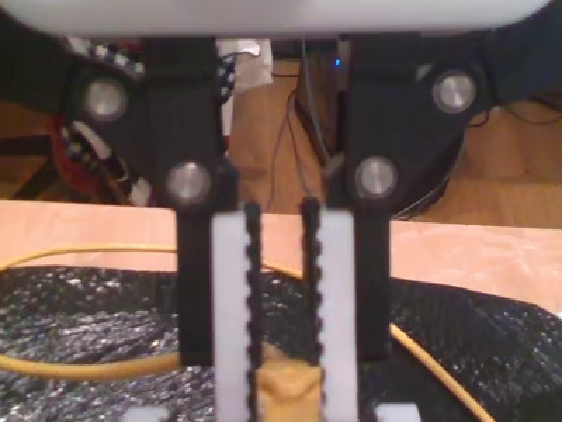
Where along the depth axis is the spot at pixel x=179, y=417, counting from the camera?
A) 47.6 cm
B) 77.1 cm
A
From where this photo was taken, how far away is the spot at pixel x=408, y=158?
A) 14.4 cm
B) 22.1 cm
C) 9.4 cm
A
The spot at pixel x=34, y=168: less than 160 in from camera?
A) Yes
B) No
A
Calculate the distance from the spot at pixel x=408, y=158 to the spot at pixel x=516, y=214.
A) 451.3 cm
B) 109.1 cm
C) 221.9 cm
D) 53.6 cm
C
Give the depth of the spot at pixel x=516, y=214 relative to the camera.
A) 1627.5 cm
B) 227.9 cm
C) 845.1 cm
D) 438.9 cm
B
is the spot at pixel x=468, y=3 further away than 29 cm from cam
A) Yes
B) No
B
